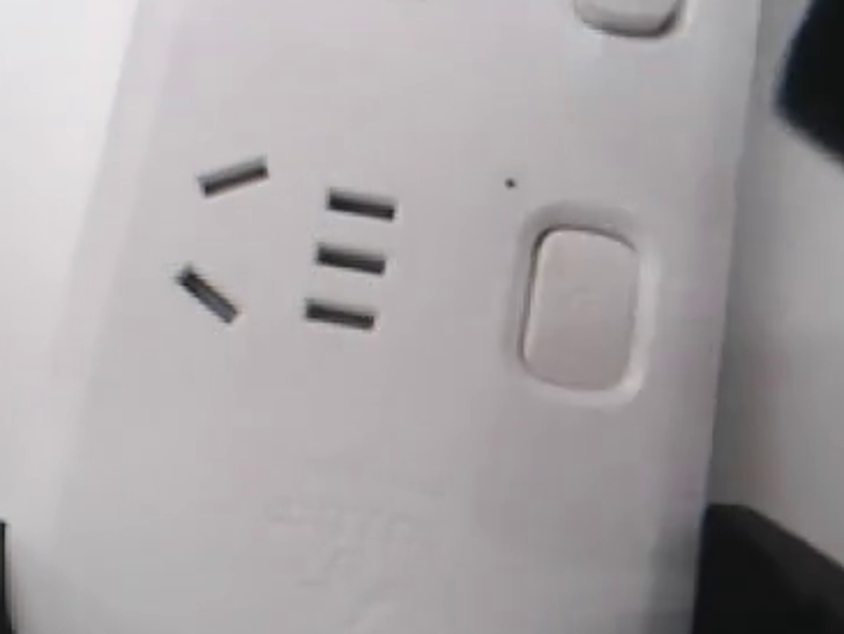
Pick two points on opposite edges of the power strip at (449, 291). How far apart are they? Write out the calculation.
Real size: about 6.5 cm
Endpoints: (82, 249), (721, 323)
Size in the image = sqrt((721 - 82)^2 + (323 - 249)^2) = 643 px
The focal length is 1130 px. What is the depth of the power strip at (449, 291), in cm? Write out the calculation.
Distance from the camera = focal length * real size / size in the image = 1130 * 6.5 / 643 = 11.4 cm
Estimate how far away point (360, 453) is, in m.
0.107
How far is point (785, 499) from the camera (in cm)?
14.9
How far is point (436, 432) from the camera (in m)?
0.108
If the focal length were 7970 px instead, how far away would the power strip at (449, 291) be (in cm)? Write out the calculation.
Distance from the camera = focal length * real size / size in the image = 7970 * 6.5 / 643 = 80.6 cm
